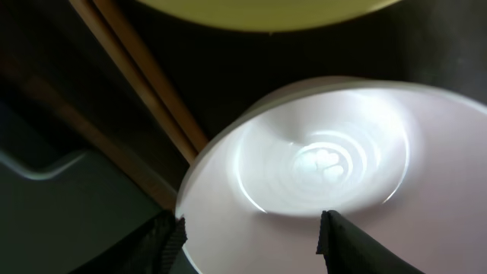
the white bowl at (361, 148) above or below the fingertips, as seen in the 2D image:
above
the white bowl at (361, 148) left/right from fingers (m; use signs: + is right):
+0.057
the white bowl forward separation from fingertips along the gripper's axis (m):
0.035
